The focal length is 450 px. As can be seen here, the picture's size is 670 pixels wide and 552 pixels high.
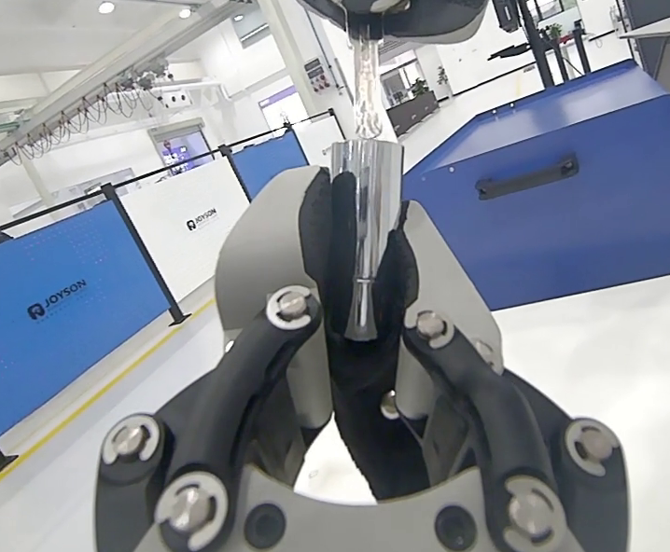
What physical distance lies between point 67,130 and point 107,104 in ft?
2.015

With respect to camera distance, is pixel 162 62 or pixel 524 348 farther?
pixel 162 62

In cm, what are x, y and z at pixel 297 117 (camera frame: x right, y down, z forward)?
(-58.5, -240.0, 662.3)

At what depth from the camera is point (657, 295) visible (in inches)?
20.34

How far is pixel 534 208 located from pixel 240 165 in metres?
4.487

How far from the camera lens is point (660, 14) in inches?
116.75

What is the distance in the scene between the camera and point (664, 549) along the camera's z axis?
0.948 feet

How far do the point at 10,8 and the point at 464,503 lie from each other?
245.44 inches

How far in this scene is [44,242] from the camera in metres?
2.948

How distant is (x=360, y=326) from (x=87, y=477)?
2.394m

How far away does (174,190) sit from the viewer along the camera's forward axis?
3957 millimetres

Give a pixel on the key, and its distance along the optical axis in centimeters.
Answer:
[363, 89], 11.6 centimeters

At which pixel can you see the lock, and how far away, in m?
(369,187), 0.109 m

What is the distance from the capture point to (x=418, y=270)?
0.324ft

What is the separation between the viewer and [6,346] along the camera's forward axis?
8.730ft

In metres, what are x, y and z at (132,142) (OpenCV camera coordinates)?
(-2.757, -1.813, 6.026)

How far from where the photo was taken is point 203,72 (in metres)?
6.288

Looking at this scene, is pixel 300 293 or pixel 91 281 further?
pixel 91 281

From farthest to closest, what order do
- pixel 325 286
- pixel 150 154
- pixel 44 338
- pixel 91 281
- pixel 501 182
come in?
pixel 150 154 → pixel 91 281 → pixel 44 338 → pixel 501 182 → pixel 325 286
